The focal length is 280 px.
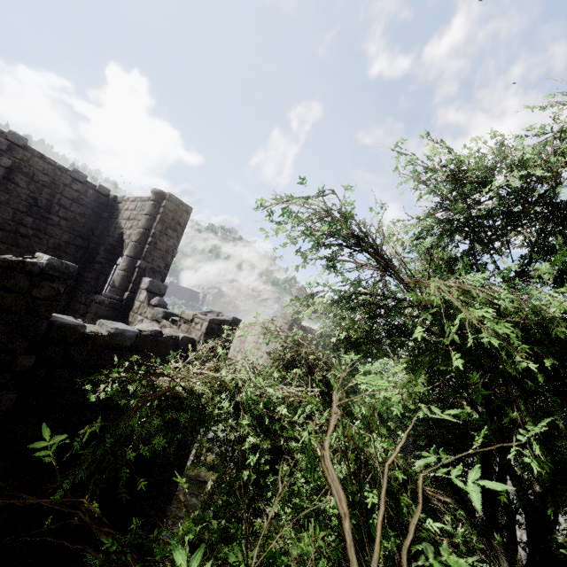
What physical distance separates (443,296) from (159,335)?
7056 mm

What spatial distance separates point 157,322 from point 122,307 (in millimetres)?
2083

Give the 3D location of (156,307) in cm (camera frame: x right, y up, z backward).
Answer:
(-456, -87, -1017)

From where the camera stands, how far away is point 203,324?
8352mm

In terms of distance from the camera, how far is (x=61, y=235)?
515 inches

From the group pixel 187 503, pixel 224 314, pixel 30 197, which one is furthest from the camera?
pixel 187 503

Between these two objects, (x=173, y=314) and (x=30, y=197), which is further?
(x=30, y=197)

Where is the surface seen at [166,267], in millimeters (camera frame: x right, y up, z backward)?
(-4983, 663, -12125)

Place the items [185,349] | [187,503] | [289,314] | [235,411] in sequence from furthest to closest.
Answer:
[289,314] > [187,503] > [185,349] > [235,411]

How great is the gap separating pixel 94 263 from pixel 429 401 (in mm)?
14697

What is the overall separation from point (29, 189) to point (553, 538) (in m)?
18.0

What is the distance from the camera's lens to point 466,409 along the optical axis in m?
2.07

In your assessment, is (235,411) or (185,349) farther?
(185,349)

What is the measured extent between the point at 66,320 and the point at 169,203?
7.15 meters

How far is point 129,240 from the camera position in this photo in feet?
41.3

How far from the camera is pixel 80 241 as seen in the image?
13.7 m

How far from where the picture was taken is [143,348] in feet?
23.4

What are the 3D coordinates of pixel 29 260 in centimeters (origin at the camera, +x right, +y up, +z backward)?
(-431, 38, -481)

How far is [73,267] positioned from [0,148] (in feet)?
33.9

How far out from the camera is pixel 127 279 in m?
11.1

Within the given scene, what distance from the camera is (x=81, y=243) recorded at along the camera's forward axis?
1378 cm

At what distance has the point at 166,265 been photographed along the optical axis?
12109 mm

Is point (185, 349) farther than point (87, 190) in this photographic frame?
No
